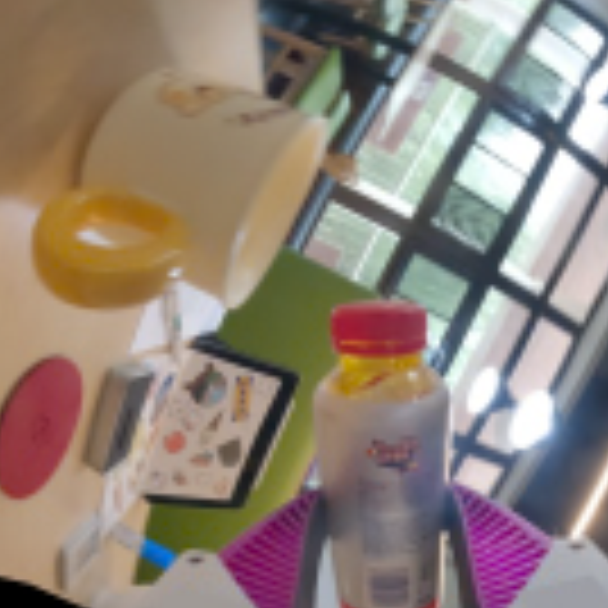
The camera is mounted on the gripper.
The spot at pixel (456, 356) sits deeper in the scene than the spot at pixel (224, 192), by 271.2 centimetres.
The green mat located at (292, 324) is at a depth of 112.7 centimetres.
The straight-line distance between the green mat located at (292, 324) and the small printed box located at (201, 415) is 63.4 centimetres.
Ranking the small printed box located at (201, 415) and the spot at pixel (242, 29) by depth, the farther comes out as the small printed box located at (201, 415).
From the camera, the spot at pixel (519, 356) is more distant than the spot at pixel (197, 342) by 229.7 centimetres.
Of the spot at pixel (528, 197) and the spot at pixel (274, 433), the lower depth value goes to the spot at pixel (274, 433).
The distance separating the spot at pixel (242, 29) and the spot at pixel (519, 356) is roughly 315.4 centimetres.
